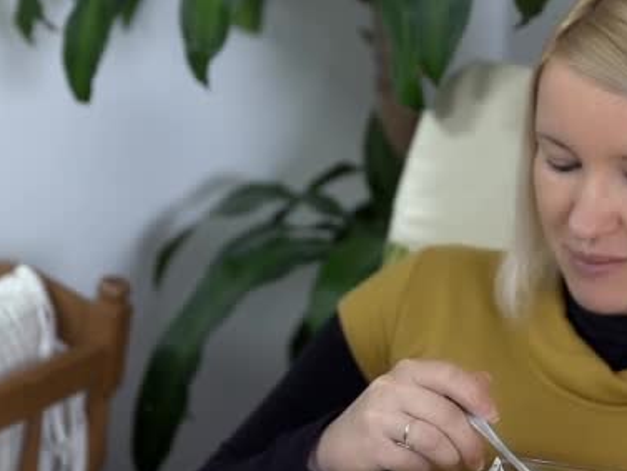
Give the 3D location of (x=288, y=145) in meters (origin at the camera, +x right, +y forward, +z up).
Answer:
(-0.03, 1.92, 0.13)

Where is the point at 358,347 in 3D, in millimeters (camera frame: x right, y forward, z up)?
(38, 1148, -93)

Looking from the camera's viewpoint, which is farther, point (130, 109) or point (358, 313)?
point (130, 109)

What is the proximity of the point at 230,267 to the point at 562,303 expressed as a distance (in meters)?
0.62

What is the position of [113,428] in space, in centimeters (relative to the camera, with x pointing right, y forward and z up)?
(-29, 200, -28)

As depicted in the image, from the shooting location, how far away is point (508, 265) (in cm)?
110

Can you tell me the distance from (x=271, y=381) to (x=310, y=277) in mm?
174

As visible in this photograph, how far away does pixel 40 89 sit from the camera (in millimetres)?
1761

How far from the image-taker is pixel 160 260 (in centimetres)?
180

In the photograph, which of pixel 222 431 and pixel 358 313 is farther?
pixel 222 431

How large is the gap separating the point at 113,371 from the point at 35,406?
0.11m

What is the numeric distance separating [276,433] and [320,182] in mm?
712

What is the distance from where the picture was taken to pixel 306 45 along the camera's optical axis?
6.16 ft

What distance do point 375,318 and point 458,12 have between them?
14.1 inches

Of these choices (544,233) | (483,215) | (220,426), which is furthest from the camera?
(220,426)

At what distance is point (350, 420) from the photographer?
37.4 inches

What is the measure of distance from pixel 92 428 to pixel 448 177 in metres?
0.45

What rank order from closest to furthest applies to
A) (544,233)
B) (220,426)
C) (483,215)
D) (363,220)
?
(544,233)
(483,215)
(363,220)
(220,426)

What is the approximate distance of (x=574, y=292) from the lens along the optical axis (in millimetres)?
1021

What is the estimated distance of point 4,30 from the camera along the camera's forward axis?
171 centimetres

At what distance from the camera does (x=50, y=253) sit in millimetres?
1852

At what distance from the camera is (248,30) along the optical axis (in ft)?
6.01

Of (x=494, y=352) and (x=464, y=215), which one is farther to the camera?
(x=464, y=215)
